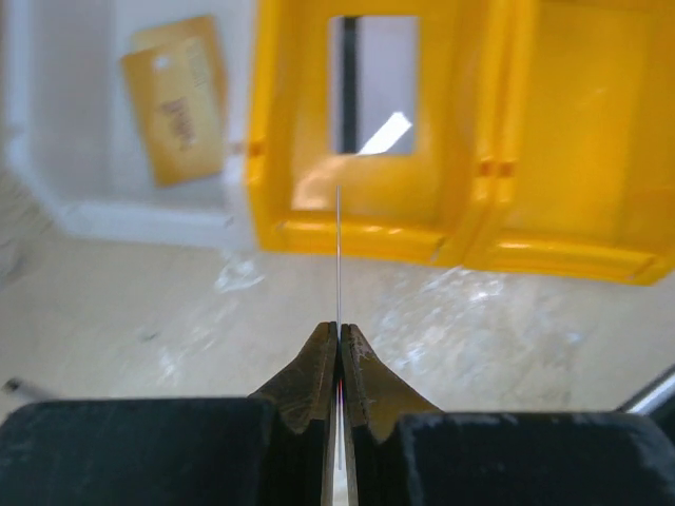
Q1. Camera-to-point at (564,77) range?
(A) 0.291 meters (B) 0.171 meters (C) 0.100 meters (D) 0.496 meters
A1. A

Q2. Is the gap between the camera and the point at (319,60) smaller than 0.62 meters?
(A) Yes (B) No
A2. A

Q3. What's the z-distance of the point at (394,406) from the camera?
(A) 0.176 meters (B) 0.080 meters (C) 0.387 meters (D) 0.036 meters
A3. B

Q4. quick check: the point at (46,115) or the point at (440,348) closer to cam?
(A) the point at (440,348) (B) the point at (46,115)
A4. B

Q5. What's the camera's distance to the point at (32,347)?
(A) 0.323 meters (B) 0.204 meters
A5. A

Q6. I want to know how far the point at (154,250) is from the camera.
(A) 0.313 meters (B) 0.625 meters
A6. A

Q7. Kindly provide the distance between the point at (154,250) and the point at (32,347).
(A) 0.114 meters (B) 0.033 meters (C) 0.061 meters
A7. A

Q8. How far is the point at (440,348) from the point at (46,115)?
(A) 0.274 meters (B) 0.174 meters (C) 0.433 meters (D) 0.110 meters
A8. A

